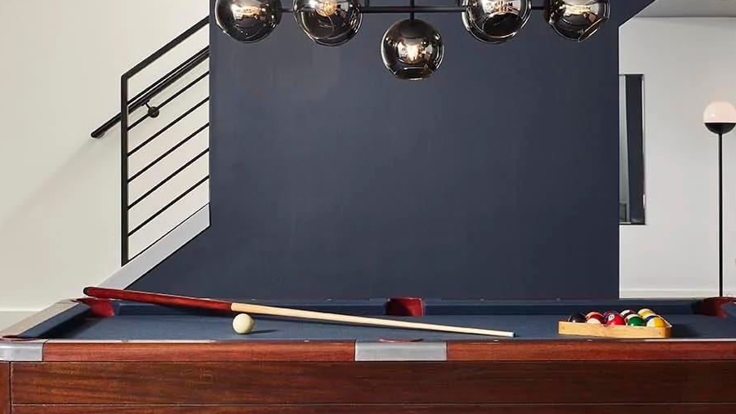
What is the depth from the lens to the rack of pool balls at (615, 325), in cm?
346.5
